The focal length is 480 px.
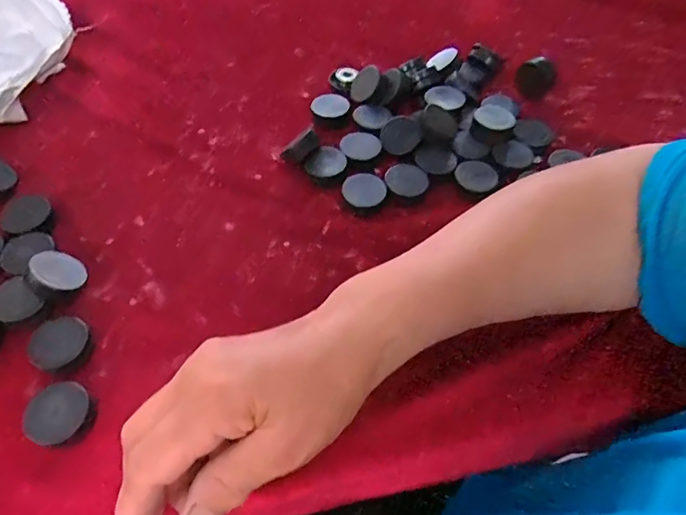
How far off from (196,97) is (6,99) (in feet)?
0.473

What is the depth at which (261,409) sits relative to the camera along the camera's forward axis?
0.203m

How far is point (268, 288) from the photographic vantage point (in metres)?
0.321

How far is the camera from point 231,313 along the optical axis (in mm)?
310

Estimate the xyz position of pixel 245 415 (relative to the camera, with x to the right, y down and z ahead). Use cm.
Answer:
(-4.1, 6.7, 20.2)

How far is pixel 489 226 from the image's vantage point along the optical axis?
0.298m

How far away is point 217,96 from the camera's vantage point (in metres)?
0.427

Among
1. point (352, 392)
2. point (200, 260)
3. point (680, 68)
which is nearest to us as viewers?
point (352, 392)

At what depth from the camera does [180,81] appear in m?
0.440

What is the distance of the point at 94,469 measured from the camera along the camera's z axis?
0.815ft

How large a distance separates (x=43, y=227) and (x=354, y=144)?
0.232 meters

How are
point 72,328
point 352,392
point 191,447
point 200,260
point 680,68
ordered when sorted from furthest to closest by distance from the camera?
point 680,68 > point 200,260 > point 72,328 > point 352,392 > point 191,447

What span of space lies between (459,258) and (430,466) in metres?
0.131

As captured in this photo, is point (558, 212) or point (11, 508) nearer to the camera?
point (11, 508)

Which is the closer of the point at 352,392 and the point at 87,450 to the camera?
the point at 352,392

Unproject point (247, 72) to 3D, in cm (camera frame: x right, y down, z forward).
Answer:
(-9.0, -17.5, 45.0)

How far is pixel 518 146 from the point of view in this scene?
381 millimetres

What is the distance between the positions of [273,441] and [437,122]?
276mm

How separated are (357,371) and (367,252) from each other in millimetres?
121

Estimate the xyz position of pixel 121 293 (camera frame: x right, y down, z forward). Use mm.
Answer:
(-143, 23, 309)

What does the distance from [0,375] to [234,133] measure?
0.239 meters

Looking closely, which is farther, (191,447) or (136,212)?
(136,212)

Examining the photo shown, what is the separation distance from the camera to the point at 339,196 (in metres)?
0.349
